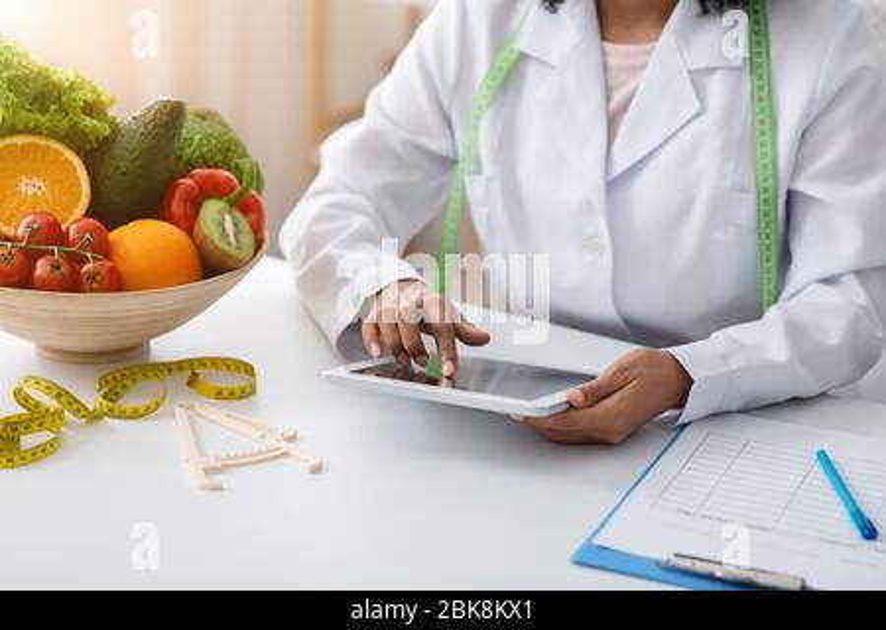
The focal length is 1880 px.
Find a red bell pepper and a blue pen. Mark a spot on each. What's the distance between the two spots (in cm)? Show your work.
Red bell pepper: at (215, 188), depth ≈ 166.7 cm
Blue pen: at (847, 497), depth ≈ 141.3 cm
Difference across the image ≈ 56.4 cm
Depth difference = 166.7 - 141.3 = 25.4 cm
Straight-line distance = √(difference across the image² + depth difference²) = √(56.4² + 25.4²) = 61.9 cm
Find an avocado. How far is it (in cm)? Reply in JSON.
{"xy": [136, 164], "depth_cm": 161.7}
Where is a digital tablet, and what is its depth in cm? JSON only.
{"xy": [469, 384], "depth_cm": 153.6}
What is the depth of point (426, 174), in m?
1.97
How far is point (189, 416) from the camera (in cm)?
154.7
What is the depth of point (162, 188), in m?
1.64
